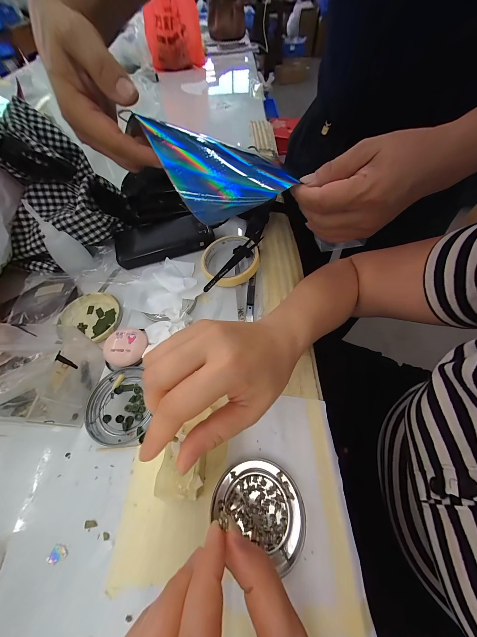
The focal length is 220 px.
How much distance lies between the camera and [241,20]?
61.50 inches

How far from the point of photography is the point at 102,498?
0.665 feet

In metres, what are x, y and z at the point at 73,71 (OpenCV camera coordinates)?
(-0.143, -0.214, 0.189)

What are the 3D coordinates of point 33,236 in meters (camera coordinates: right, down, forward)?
(-0.302, -0.121, 0.322)

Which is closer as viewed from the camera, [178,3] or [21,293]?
[21,293]

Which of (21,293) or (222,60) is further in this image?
(222,60)

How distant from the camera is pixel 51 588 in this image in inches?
6.84

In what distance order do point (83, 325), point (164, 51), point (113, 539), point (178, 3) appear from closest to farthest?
1. point (113, 539)
2. point (83, 325)
3. point (178, 3)
4. point (164, 51)

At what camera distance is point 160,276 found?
0.32m

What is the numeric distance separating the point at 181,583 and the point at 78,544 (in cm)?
15.2

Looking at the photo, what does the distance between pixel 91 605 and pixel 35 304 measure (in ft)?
1.08

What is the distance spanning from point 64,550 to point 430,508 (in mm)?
315

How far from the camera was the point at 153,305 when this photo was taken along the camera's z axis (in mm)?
314

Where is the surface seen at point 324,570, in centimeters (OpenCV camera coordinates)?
(6.9, 20.1, 17.5)

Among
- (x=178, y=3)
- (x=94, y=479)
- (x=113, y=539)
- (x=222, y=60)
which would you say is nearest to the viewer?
(x=113, y=539)

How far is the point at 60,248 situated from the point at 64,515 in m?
0.31

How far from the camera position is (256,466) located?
0.21 meters

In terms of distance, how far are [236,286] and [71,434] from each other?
10.22 inches

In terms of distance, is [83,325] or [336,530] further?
[83,325]

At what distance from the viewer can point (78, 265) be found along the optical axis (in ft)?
1.08

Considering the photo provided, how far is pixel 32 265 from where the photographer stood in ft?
1.09

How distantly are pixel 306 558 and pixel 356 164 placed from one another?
0.35 metres

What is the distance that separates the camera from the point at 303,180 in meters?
0.23
